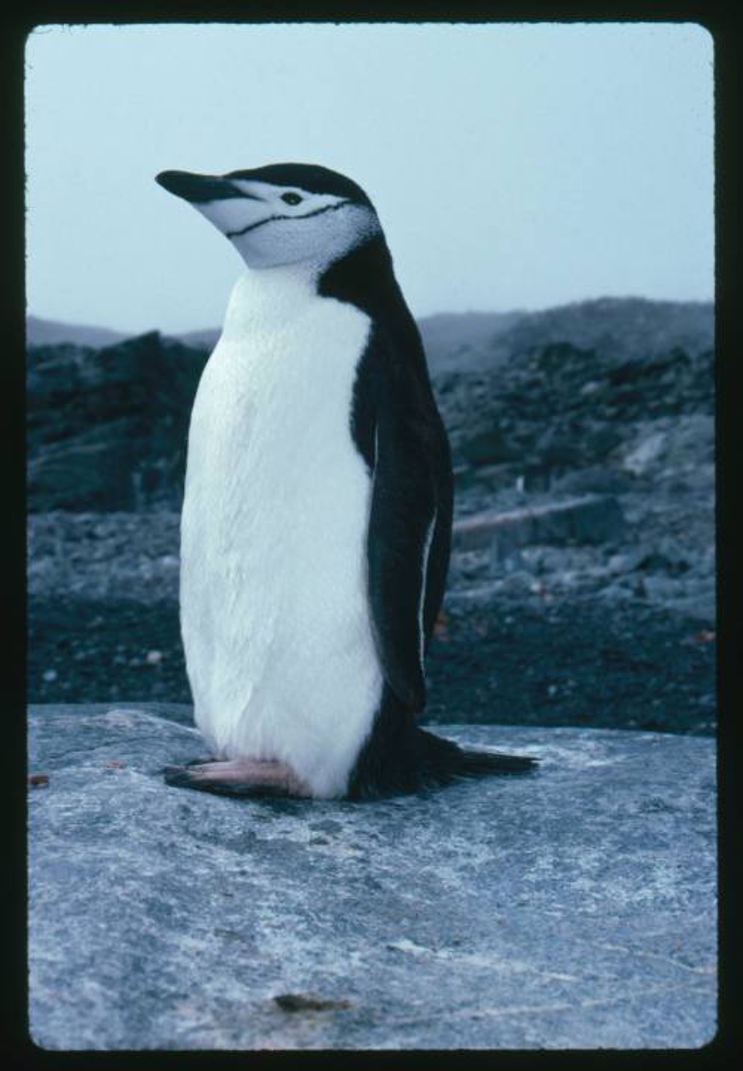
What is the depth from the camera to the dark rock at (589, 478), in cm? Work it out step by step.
Opposite edges: (553, 481), (635, 482)
Actual size across the view ≈ 39.8 cm
Apparent size = √((635 − 553)² + (482 − 481)²) = 82 px
Focal length ≈ 1300 px
Depth = focal length × actual size / apparent size = 1300 × 39.8 / 82 = 631.0 cm
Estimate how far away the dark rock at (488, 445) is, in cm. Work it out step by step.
Opposite edges: (458, 449), (511, 449)
Actual size across the view ≈ 28.5 cm
Apparent size = 511 − 458 = 53 px
Depth = focal length × actual size / apparent size = 1300 × 28.5 / 53 = 699.1 cm
